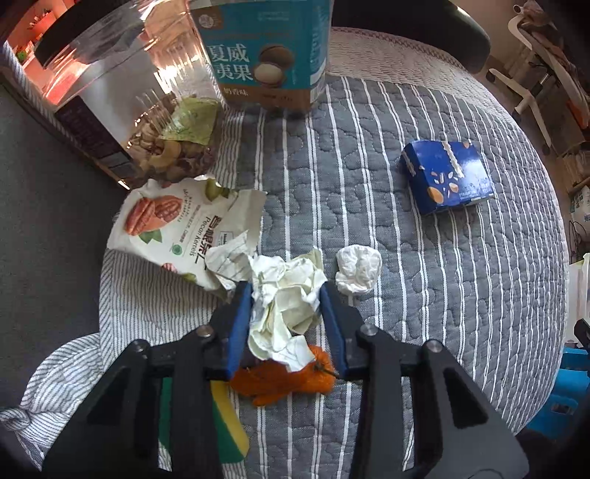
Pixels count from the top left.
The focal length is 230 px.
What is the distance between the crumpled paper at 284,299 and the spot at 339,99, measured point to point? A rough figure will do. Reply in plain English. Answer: Taking depth into account, the crumpled paper at 284,299 and the spot at 339,99 are 19 centimetres apart.
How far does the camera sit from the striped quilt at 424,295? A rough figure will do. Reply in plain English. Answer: The distance from the camera to the striped quilt at 424,295 is 15 centimetres.
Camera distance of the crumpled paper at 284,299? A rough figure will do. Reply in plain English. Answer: From the lens, the crumpled paper at 284,299 is about 11 centimetres away.
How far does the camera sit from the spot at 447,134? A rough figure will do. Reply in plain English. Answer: The z-distance from the camera to the spot at 447,134 is 18 centimetres.
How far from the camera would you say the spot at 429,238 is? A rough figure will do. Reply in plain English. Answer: From the look of it, the spot at 429,238 is 16 centimetres from the camera.
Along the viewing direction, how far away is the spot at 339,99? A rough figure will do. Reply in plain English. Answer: The z-distance from the camera to the spot at 339,99 is 19 centimetres.
